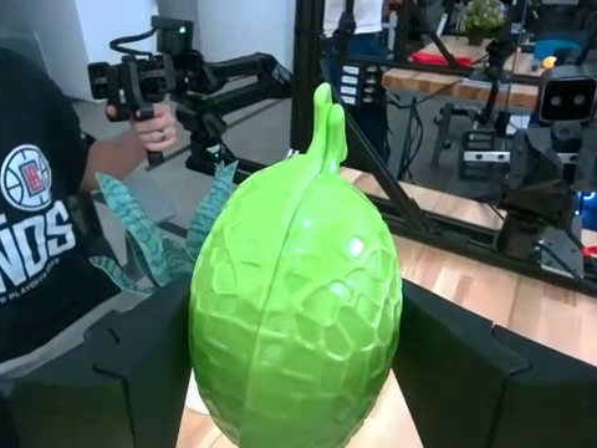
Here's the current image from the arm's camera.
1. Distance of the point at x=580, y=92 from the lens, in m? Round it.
0.41
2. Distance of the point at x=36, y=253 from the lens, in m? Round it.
0.58
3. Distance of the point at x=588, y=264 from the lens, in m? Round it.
0.62
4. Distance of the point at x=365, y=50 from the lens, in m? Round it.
1.84
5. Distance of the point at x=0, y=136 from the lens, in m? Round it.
0.53
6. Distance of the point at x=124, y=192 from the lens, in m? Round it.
0.36
